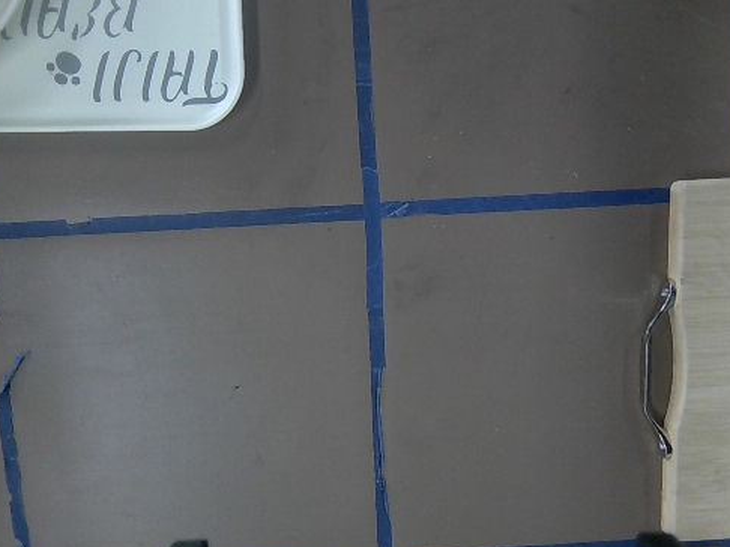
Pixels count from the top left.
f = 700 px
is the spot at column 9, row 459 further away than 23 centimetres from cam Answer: yes
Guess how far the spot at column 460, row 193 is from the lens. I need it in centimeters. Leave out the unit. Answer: 43.7
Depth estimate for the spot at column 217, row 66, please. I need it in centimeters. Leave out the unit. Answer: 42.3
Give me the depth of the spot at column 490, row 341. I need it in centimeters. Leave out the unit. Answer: 45.0
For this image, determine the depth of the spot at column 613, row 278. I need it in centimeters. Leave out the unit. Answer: 44.5
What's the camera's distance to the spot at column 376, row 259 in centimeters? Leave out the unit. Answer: 44.1
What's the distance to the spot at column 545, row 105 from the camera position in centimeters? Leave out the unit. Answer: 43.1
